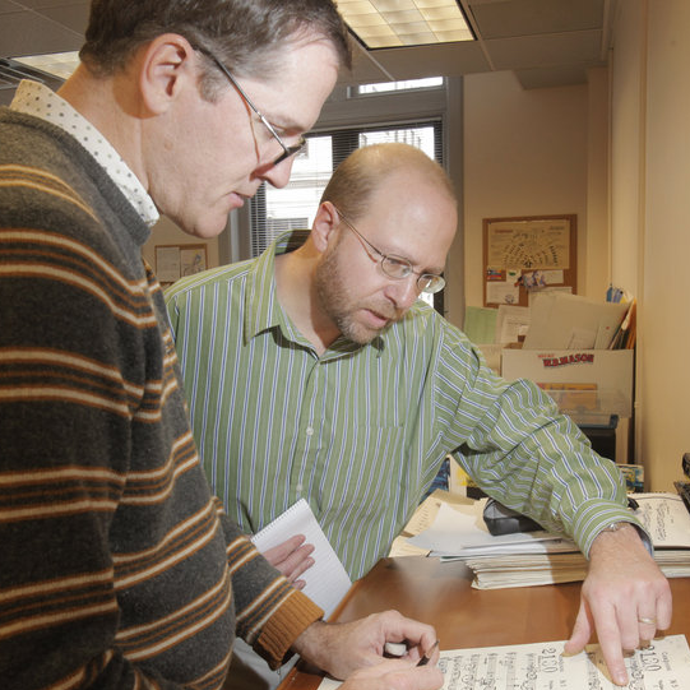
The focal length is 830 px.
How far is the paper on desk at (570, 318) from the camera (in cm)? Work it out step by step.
Endpoints: (528, 313), (620, 326)
True span ~ 33.9 cm
Apparent span = sqrt((620 - 528)**2 + (326 - 313)**2) = 93 px
Depth = focal length * true span / apparent span = 830 * 33.9 / 93 = 302.5 cm
